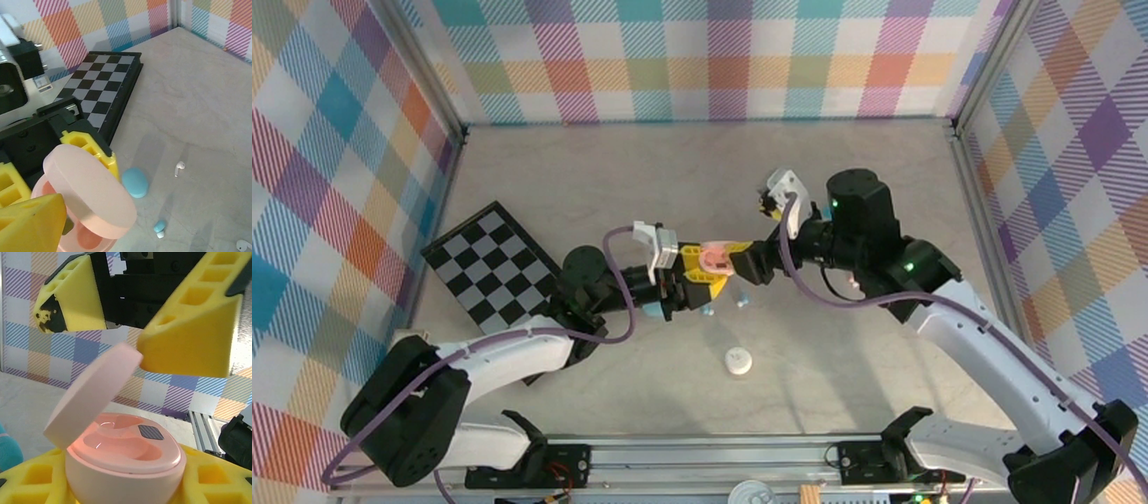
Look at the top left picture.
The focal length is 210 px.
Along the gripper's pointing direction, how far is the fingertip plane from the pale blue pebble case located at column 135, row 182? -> The pale blue pebble case located at column 135, row 182: 23.5 centimetres.
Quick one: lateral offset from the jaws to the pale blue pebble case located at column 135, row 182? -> Probably 4.2 centimetres to the left.
